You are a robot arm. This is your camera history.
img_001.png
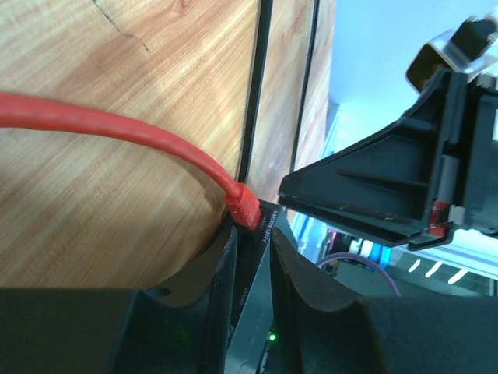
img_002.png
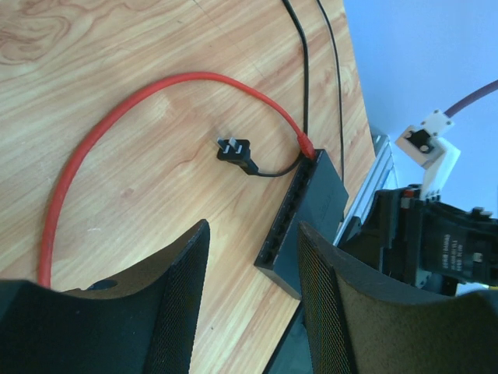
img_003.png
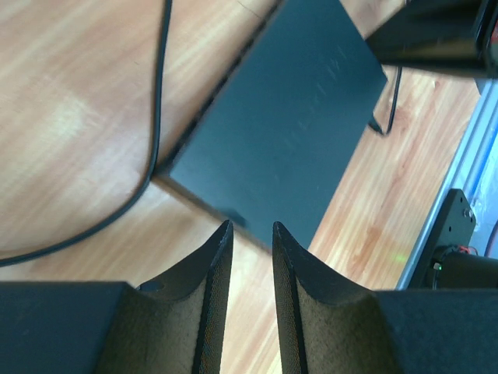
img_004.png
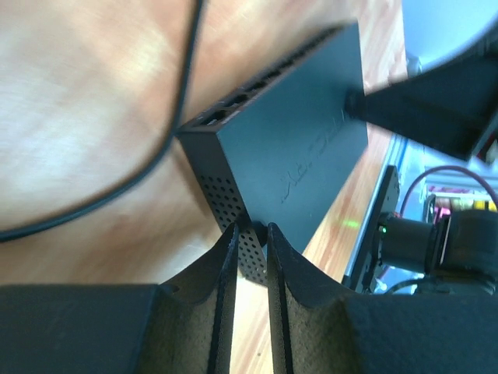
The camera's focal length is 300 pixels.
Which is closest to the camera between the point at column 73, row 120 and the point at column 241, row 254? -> point at column 73, row 120
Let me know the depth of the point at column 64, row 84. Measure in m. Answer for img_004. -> 0.092
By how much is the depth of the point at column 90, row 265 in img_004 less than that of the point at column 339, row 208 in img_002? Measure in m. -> 0.297
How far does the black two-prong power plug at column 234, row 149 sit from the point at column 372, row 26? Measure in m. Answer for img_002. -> 0.375
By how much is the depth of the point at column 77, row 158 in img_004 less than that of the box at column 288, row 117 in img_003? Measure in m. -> 0.077
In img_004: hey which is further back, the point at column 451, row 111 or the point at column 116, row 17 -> point at column 451, row 111
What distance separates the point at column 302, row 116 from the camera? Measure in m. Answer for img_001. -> 0.247
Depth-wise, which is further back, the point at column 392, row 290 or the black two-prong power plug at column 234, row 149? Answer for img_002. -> black two-prong power plug at column 234, row 149
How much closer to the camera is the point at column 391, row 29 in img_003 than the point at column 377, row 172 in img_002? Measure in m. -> 0.367
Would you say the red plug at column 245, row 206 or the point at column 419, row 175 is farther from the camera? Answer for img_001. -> point at column 419, row 175
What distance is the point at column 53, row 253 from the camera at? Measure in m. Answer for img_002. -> 0.174
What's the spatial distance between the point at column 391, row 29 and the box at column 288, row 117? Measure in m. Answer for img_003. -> 0.105
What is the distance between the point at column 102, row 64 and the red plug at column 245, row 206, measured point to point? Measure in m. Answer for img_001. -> 0.084
